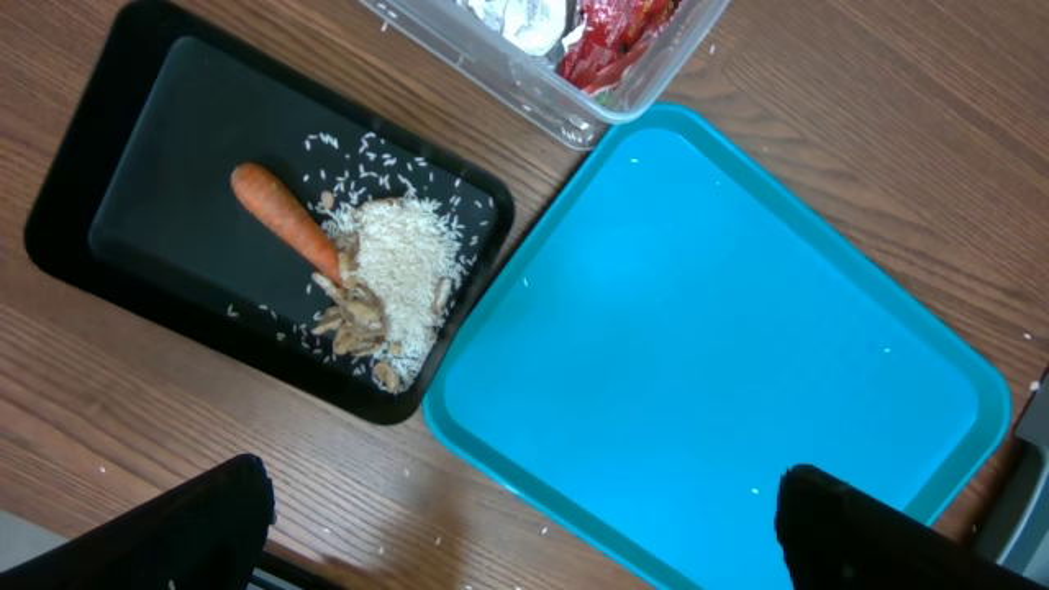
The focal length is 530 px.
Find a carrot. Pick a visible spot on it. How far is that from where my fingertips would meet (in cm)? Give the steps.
Where the fingertips would meet: at (520, 484), depth ≈ 9.5 cm
Carrot: at (264, 195), depth ≈ 34.4 cm
Ahead = object depth - fingertip depth = 34.4 - 9.5 = 24.9 cm
Right of the fingertips ≈ -16.9 cm
Down from the fingertips ≈ -9.9 cm
Total distance = sqrt(ahead^2 + right^2 + down^2) = sqrt(24.9^2 + (-16.9)^2 + (-9.9)^2) = 31.7 cm
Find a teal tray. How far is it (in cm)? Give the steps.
Pixel: (694, 351)
Edges: (597, 546), (843, 238)
Size in the image = sqrt((843 - 597)^2 + (546 - 238)^2) = 394 px
Physical size ≈ 30.2 cm
Distance = focal length * physical size / size in the image = 530 * 30.2 / 394 = 40.6 cm
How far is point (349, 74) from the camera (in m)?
0.366
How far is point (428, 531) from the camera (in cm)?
41.7
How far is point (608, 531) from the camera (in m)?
0.423
